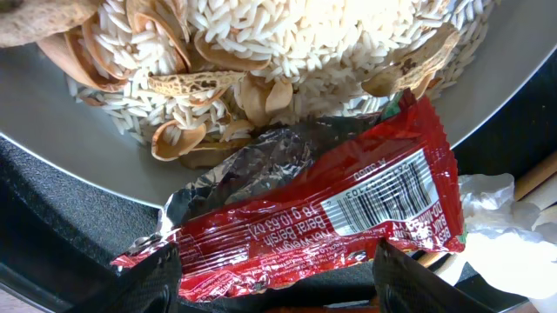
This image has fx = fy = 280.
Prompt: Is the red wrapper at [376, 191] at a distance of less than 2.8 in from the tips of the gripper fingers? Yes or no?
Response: yes

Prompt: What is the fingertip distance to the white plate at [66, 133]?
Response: It's 3.0 in.

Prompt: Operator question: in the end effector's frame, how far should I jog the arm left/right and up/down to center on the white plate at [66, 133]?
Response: It's 2.5 in left and 1.6 in up in the gripper's frame.

